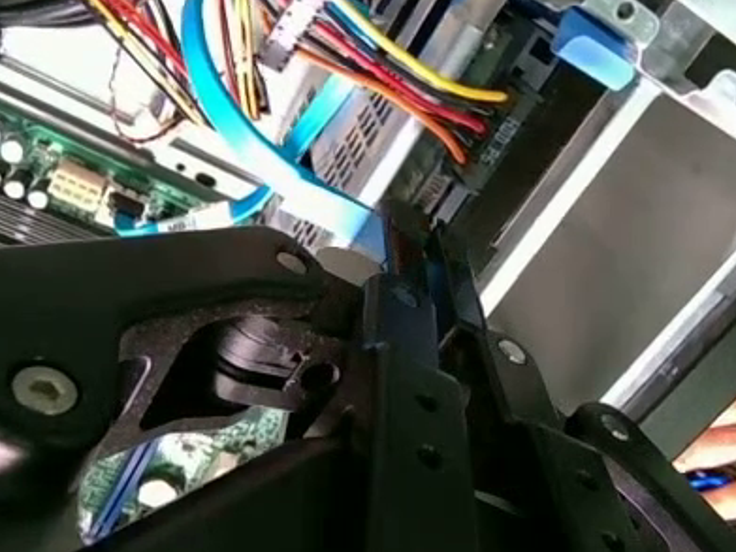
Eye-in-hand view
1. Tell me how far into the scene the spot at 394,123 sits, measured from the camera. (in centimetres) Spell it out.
Eighteen centimetres.
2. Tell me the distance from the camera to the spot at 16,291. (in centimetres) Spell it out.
Eight centimetres.
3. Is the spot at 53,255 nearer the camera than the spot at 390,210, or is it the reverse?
The spot at 53,255.
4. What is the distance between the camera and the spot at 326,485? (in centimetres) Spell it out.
Eight centimetres.
